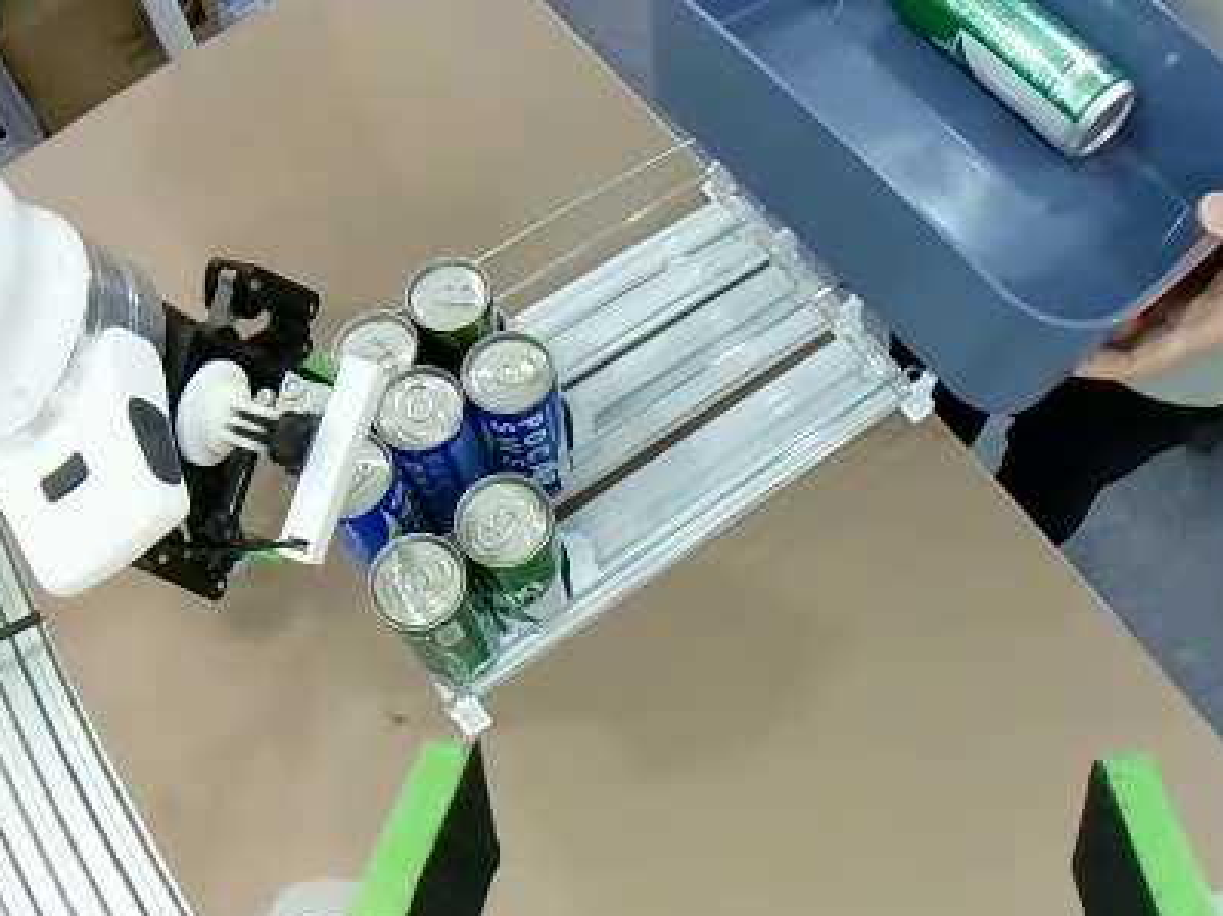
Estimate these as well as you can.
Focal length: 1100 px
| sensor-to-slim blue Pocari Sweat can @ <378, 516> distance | 22 inches. |
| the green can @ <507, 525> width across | 2 inches. |
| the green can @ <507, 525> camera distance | 22 inches. |
